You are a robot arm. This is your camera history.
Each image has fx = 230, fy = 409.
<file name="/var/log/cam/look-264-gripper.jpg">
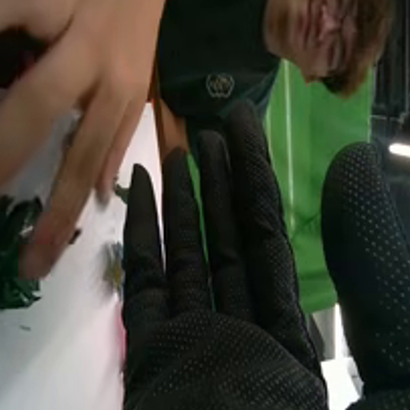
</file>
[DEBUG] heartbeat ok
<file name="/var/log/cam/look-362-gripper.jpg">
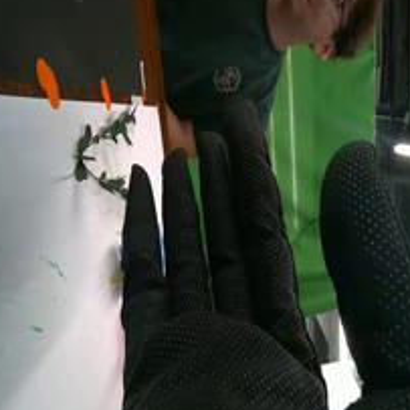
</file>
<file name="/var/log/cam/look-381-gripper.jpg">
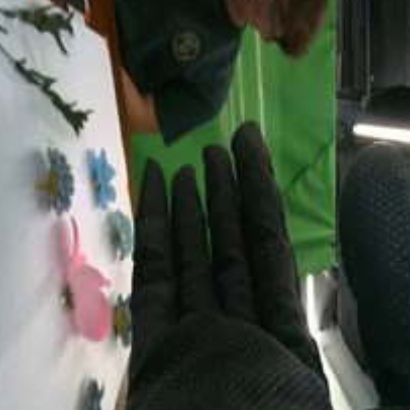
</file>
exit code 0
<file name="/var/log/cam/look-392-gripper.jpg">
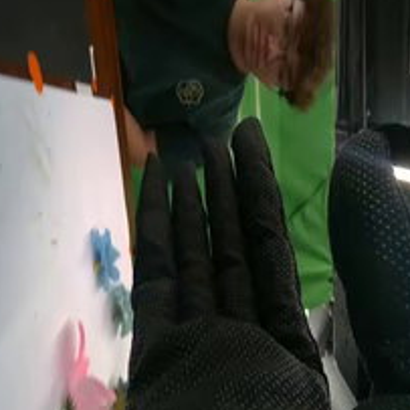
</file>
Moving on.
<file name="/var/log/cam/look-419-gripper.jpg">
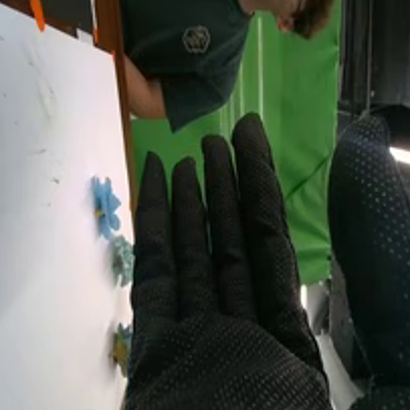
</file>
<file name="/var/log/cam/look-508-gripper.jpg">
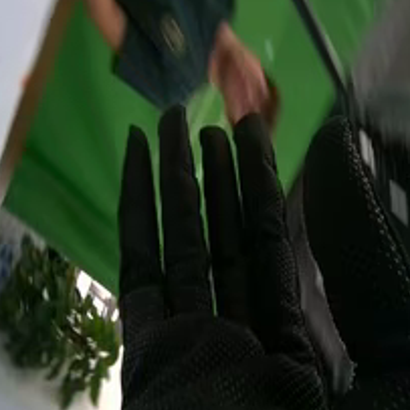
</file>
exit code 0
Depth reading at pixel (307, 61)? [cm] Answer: 143.4 cm
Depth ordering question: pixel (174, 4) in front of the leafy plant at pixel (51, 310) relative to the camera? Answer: yes
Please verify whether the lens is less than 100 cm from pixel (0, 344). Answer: no
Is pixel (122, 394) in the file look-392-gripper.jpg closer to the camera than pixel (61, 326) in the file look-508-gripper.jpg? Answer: yes
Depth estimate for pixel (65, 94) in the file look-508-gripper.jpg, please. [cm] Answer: 122.0 cm
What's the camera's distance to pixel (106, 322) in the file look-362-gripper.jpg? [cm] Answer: 22.6 cm
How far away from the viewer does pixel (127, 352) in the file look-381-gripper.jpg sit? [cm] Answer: 36.4 cm
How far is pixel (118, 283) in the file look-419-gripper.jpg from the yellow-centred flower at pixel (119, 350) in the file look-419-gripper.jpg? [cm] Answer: 5.9 cm
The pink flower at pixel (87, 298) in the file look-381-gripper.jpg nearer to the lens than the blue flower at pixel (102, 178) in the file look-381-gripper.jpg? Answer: yes
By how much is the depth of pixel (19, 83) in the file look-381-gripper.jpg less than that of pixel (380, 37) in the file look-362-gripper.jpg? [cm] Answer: 210.8 cm
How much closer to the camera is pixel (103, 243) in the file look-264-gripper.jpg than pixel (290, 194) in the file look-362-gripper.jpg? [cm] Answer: 117.8 cm
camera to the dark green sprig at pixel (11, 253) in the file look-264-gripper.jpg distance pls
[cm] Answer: 14.3 cm
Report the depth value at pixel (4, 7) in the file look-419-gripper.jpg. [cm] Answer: 18.3 cm
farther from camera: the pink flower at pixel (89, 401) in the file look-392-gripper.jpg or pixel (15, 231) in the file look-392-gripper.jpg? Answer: the pink flower at pixel (89, 401) in the file look-392-gripper.jpg
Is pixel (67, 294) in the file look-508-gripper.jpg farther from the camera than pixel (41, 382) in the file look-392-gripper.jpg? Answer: yes
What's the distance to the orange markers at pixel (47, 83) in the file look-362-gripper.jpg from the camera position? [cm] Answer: 17.8 cm
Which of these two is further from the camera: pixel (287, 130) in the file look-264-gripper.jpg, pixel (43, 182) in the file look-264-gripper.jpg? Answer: pixel (287, 130) in the file look-264-gripper.jpg
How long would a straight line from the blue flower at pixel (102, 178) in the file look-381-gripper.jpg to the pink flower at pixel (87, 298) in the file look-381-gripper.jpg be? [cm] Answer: 10.8 cm
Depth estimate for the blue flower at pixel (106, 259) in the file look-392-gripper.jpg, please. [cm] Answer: 29.4 cm
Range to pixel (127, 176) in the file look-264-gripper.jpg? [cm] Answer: 31.4 cm
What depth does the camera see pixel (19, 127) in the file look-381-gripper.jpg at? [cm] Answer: 19.9 cm
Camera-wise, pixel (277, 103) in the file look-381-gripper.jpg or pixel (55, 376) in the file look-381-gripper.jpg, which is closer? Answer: pixel (55, 376) in the file look-381-gripper.jpg
